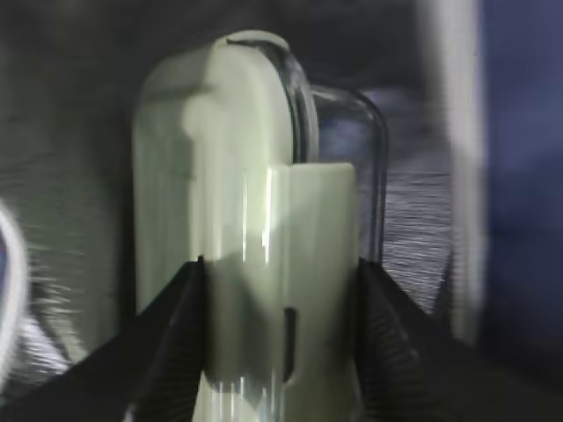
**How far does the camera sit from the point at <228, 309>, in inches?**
3.9 in

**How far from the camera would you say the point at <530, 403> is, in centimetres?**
5.8 cm

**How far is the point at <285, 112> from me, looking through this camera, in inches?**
3.6 in

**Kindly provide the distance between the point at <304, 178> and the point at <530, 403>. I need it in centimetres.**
5.3 cm

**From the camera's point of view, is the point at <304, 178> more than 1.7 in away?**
yes

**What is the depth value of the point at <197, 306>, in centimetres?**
9.7 cm

